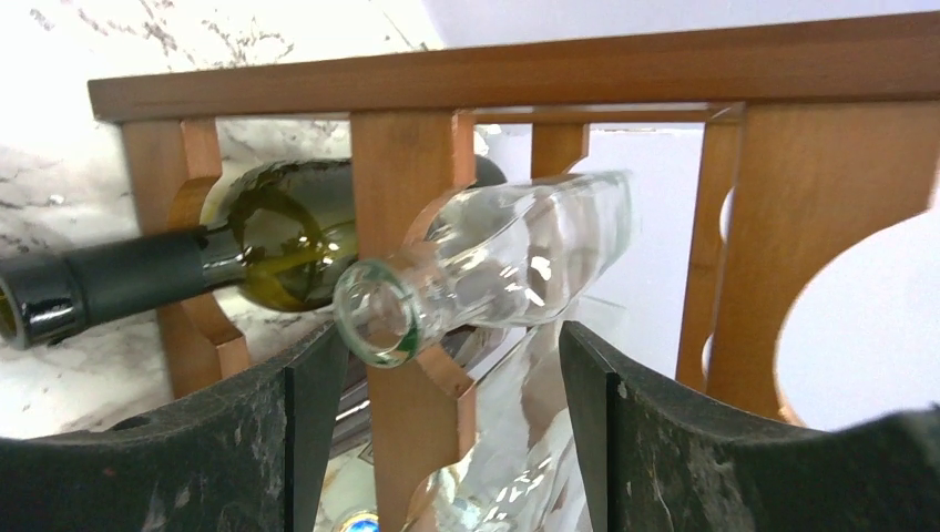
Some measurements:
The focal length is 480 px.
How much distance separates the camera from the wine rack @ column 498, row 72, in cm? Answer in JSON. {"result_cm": 12.2}
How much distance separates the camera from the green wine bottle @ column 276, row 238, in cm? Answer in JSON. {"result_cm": 20.9}
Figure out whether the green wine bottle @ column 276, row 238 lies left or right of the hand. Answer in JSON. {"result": "left"}
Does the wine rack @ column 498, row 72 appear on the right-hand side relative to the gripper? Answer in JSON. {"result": true}
